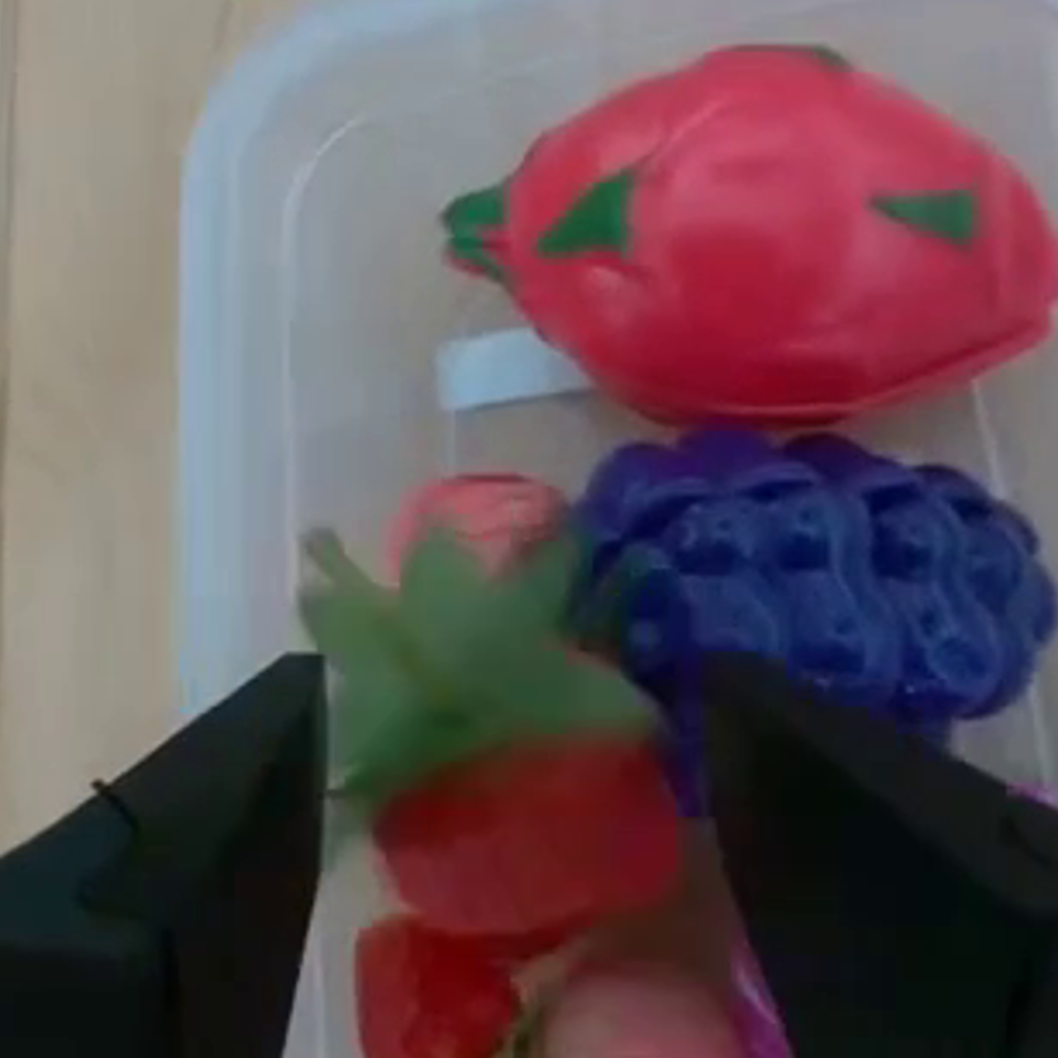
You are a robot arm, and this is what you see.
### Should a claim that the red strawberry at (532, 839) takes up more space than the red strawberry-like fruit at (756, 236) be corrected?
yes

### Which word wrongly describes where the red strawberry at (532, 839) is relative to the red strawberry-like fruit at (756, 236), right or left?
right

### Is the arm more likely to bump nearby things while moving the red strawberry at (532, 839) than while moving the red strawberry-like fruit at (756, 236)?
no

### If the image were rotated by 180 degrees, would the red strawberry-like fruit at (756, 236) lie to the left or right of the red strawberry at (532, 839)?
left

